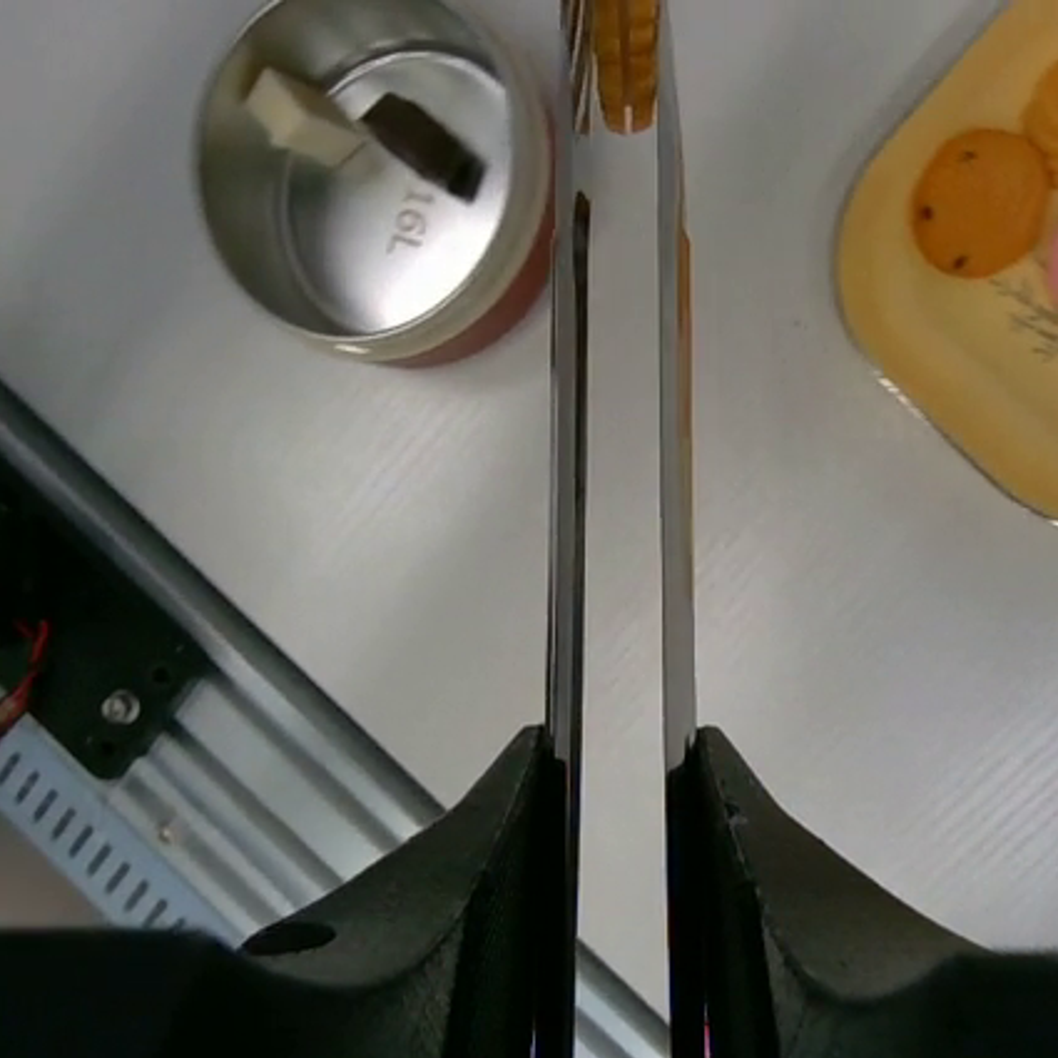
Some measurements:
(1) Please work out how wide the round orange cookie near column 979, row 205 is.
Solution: That'd be about 4.0 cm.
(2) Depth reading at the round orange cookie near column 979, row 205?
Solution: Approximately 29.7 cm.
